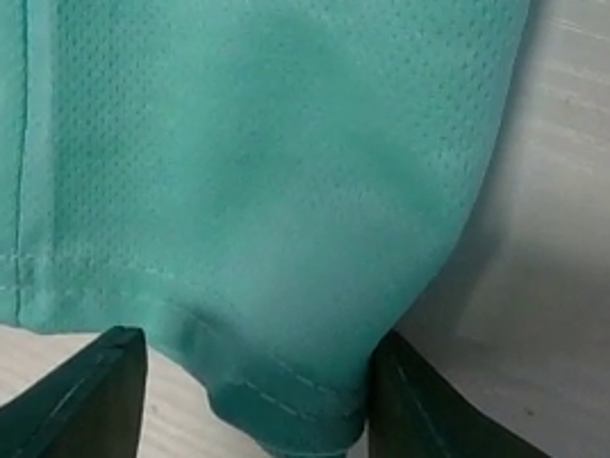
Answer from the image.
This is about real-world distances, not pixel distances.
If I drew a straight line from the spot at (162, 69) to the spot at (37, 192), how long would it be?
roughly 1.3 inches
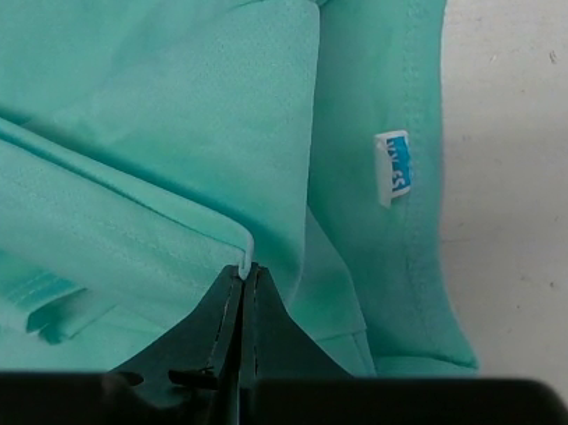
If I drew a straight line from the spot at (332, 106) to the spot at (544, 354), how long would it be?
roughly 5.4 inches
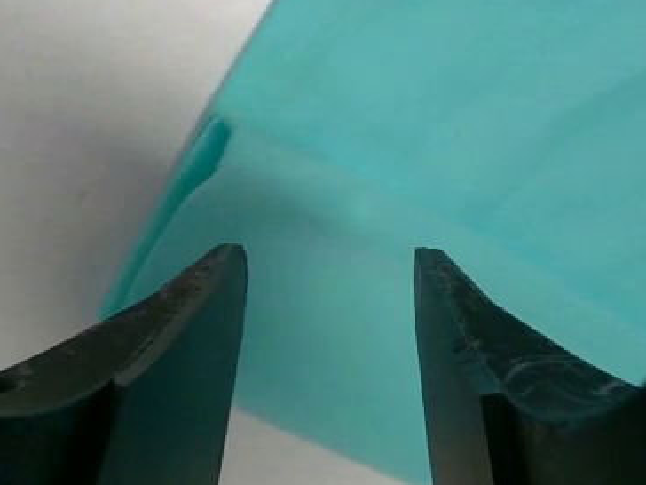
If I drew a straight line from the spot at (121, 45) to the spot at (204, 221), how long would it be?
roughly 2.4 inches
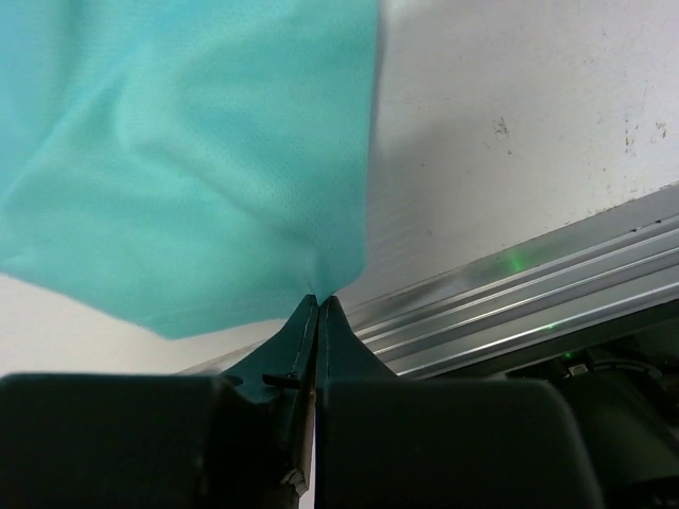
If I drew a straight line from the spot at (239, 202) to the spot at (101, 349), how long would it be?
roughly 4.4 inches
